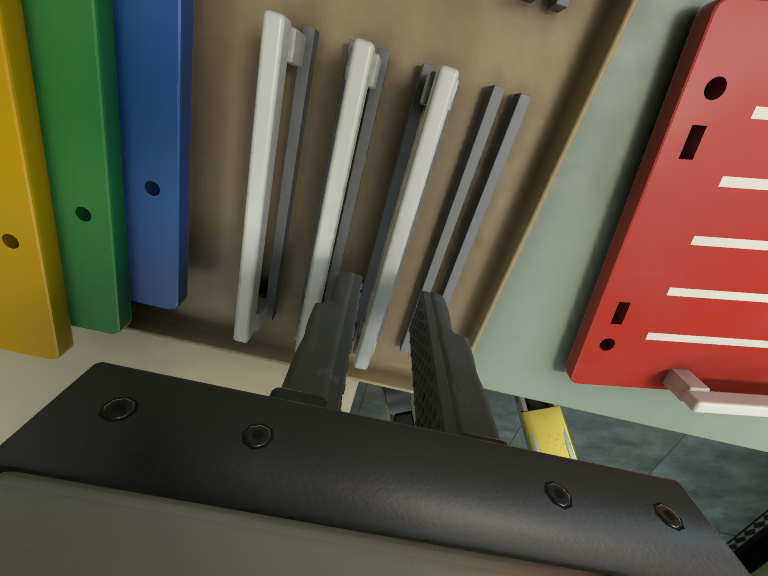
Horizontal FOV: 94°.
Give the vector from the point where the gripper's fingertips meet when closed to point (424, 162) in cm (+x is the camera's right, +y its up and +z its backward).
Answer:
(1.6, 5.8, 0.4)

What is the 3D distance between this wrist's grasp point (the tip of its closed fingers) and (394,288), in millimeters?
54

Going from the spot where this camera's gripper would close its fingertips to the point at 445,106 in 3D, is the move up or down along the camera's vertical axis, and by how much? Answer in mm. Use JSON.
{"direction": "up", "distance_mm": 76}

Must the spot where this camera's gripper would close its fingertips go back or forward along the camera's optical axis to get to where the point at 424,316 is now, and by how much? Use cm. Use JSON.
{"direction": "back", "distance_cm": 1.9}

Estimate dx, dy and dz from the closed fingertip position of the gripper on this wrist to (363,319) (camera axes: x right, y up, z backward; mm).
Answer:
(-14, -13, -64)

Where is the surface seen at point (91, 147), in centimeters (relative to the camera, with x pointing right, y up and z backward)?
(-11.8, 5.7, -14.5)

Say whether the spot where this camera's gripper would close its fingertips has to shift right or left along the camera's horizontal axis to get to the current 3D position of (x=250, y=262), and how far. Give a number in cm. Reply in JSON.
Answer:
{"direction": "left", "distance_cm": 6.4}

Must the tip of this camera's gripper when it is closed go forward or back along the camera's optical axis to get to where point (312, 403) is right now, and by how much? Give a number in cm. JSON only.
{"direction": "back", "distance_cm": 7.6}

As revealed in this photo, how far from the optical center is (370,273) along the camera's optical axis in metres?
0.202

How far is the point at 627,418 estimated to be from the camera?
0.266 m

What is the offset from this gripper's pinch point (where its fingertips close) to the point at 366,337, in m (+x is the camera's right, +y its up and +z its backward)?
(-0.010, -0.020, -0.036)

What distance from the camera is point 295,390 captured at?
7.8cm

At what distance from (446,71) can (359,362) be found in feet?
0.462

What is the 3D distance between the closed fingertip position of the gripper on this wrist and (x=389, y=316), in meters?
0.075

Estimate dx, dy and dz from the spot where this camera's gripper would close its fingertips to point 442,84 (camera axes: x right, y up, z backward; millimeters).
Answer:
(21, 83, 17)

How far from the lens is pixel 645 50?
0.164 m

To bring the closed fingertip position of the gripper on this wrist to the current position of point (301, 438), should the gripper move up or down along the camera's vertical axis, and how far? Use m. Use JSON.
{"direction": "down", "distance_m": 0.018}

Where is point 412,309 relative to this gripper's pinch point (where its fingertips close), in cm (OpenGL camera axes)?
(1.6, -0.7, -6.7)
